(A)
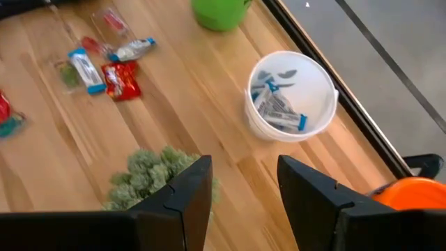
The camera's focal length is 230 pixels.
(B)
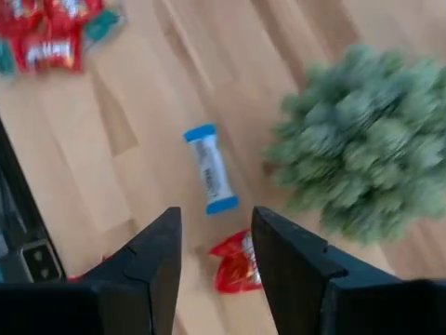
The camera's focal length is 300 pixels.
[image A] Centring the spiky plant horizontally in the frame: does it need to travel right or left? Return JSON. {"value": "right"}
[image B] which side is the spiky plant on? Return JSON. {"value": "right"}
